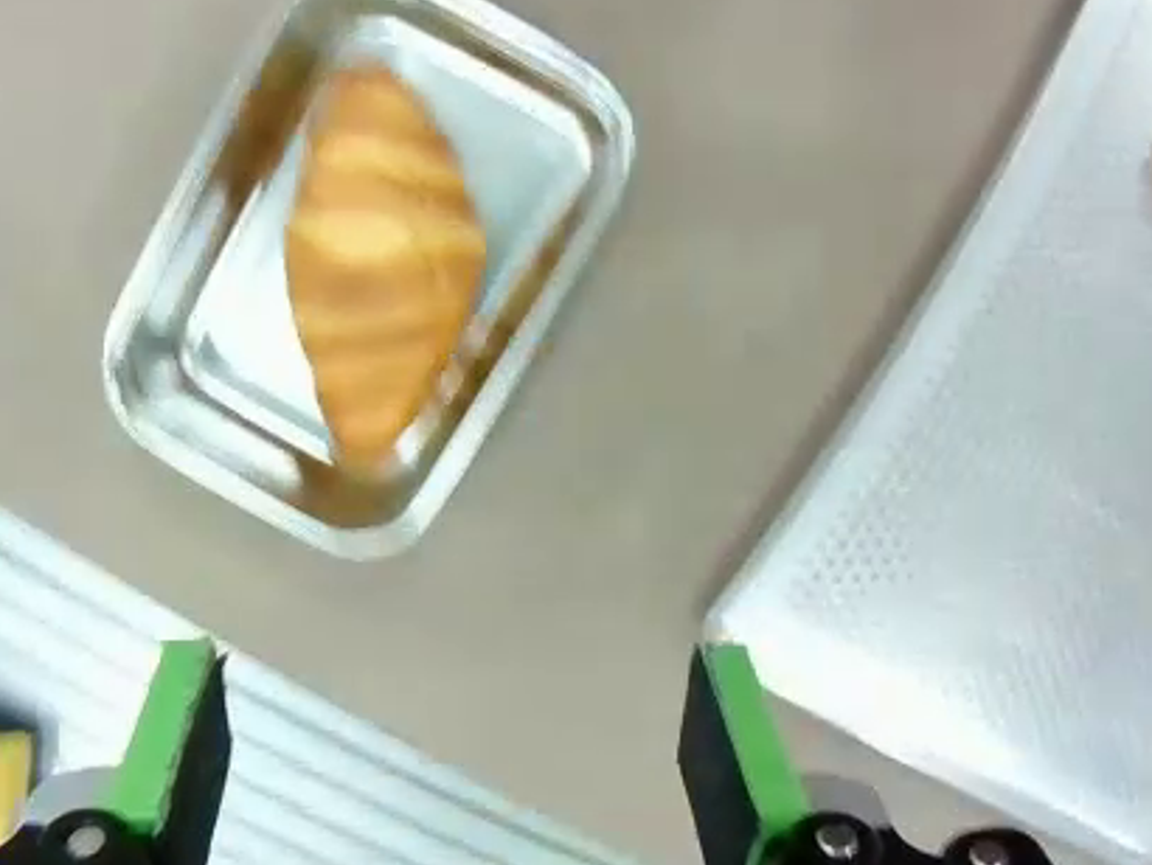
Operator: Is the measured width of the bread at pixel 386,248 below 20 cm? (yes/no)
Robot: Yes
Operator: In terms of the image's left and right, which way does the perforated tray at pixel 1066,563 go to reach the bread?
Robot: Left
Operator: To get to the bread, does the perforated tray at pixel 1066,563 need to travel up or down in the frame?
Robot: Up
